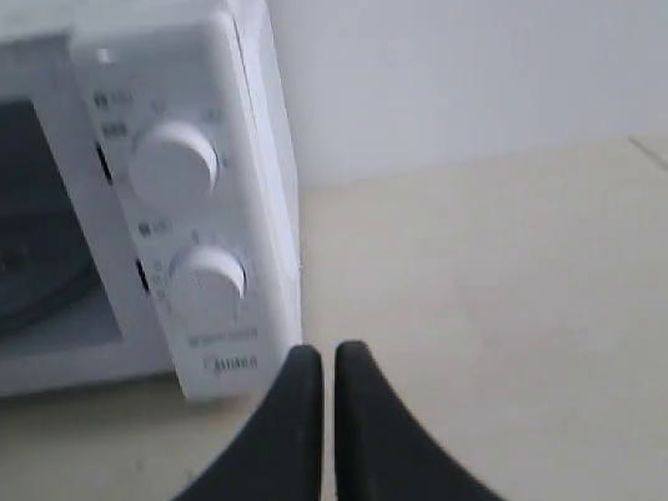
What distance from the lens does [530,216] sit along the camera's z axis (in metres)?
0.594

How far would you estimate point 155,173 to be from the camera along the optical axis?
32.5 centimetres

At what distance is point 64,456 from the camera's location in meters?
0.429

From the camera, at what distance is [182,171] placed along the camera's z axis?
32.5 centimetres

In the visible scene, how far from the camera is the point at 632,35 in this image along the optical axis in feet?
2.052

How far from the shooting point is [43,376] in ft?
1.502

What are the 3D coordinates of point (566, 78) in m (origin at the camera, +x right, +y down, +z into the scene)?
(0.245, -0.182, 0.649)

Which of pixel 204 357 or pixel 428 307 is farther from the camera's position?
pixel 428 307

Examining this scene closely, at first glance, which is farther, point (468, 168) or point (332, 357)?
point (468, 168)

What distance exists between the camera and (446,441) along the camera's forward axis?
0.394 metres

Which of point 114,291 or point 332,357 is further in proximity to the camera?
point 114,291

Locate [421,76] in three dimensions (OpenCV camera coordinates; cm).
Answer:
(9.1, -18.1, 63.7)

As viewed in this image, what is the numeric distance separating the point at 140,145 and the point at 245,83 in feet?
0.211

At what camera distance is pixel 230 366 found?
41.3cm

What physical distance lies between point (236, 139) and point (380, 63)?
337mm

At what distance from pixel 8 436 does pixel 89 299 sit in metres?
0.111

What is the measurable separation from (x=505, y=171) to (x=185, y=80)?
45.4cm

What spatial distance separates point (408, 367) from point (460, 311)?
0.072 m

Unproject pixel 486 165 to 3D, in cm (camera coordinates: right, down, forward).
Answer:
(17.3, -9.7, 69.8)

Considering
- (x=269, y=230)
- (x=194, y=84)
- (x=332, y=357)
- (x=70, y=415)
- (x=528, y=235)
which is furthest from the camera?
(x=528, y=235)

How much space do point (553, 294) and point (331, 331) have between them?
179 millimetres

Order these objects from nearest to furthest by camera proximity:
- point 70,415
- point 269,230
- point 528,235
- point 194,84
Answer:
point 194,84 < point 269,230 < point 70,415 < point 528,235

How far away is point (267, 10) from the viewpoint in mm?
574
